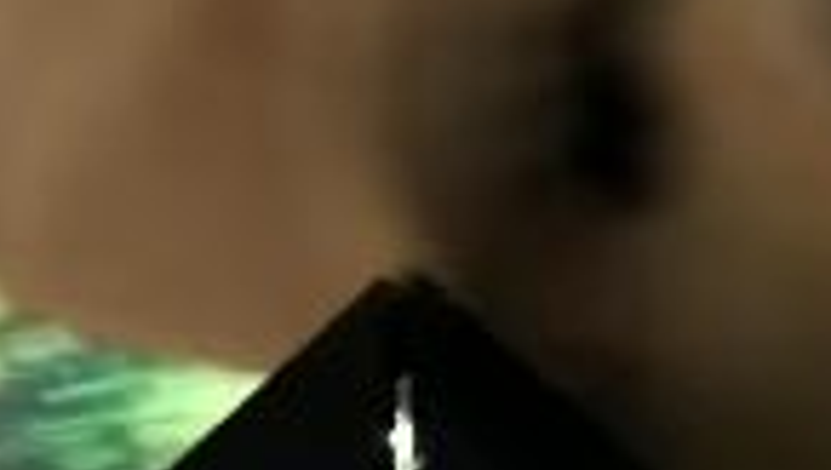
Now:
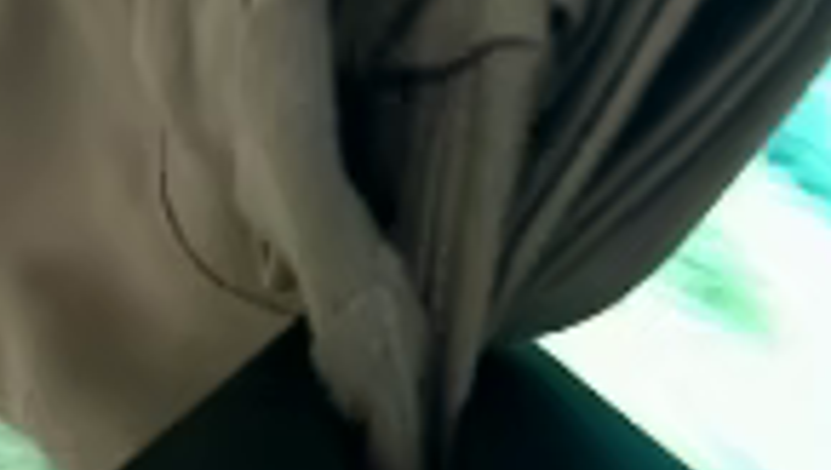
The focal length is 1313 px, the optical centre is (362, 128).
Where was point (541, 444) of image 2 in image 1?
on the gripper
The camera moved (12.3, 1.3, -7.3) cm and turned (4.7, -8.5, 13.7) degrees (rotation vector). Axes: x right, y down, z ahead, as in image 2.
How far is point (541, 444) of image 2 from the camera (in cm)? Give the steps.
In image 1: it moves with the camera, so can't triangulate
Estimated depth ≈ 11.8 cm
